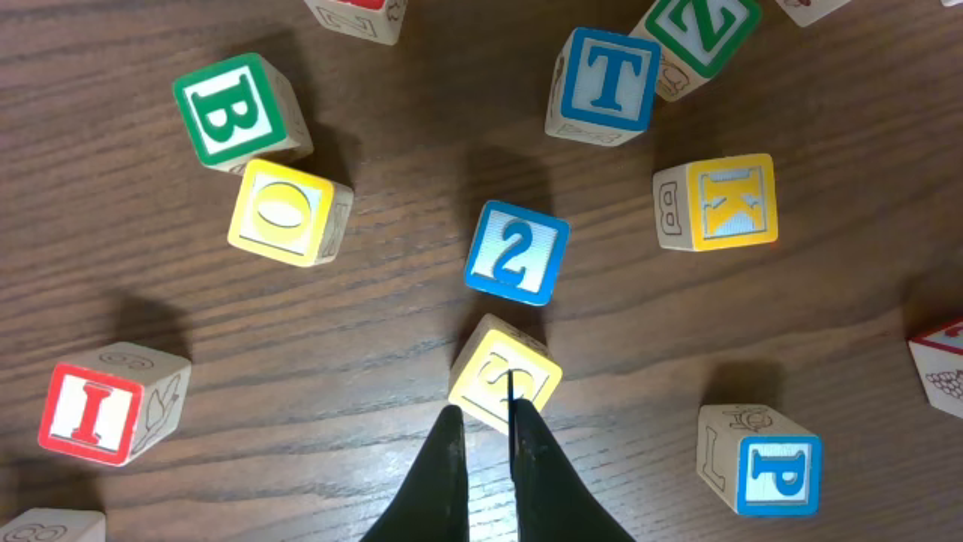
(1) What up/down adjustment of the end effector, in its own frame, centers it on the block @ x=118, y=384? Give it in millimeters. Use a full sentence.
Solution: The up/down move of the end effector in its own frame that lines it up with the block @ x=118, y=384 is 32 millimeters down.
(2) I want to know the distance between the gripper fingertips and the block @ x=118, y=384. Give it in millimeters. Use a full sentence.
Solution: The block @ x=118, y=384 sits 138 millimeters from the gripper's fingertips.
